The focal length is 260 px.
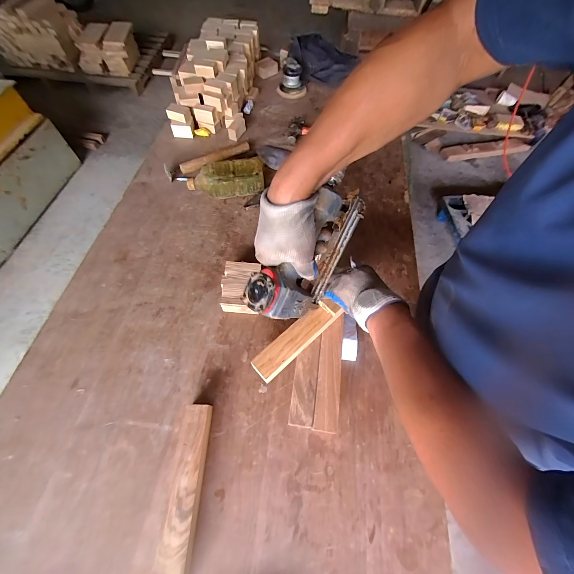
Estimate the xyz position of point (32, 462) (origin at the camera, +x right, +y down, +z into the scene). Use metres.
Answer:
(-0.429, 0.296, 0.440)

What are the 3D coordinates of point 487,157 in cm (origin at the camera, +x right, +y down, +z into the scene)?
(148.4, -95.7, 193.5)

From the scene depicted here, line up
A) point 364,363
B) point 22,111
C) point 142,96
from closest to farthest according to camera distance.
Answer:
1. point 364,363
2. point 22,111
3. point 142,96

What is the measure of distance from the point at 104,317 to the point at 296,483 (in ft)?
1.67

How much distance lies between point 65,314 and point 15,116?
5.236 ft

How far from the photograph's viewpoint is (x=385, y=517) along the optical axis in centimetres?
43.0

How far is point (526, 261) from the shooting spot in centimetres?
20.0

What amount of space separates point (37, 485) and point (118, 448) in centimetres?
12.2

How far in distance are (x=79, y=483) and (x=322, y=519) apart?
1.332ft

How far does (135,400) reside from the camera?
1.632ft

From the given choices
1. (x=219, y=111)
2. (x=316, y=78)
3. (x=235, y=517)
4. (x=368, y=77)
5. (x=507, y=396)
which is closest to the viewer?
(x=507, y=396)

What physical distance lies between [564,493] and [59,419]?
674mm

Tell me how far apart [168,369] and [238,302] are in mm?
195

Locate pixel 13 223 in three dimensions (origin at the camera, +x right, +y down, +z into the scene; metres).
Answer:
(-1.491, -0.348, 1.425)

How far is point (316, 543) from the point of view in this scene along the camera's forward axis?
411 millimetres

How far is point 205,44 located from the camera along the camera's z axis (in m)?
0.95

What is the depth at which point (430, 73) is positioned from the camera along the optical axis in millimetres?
264

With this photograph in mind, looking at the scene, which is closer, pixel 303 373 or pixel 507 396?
pixel 507 396

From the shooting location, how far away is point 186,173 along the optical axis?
0.77m

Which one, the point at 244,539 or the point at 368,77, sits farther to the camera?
the point at 244,539

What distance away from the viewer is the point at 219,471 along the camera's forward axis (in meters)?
0.45

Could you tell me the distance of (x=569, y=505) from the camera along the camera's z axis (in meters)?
0.16

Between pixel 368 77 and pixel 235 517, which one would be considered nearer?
pixel 368 77
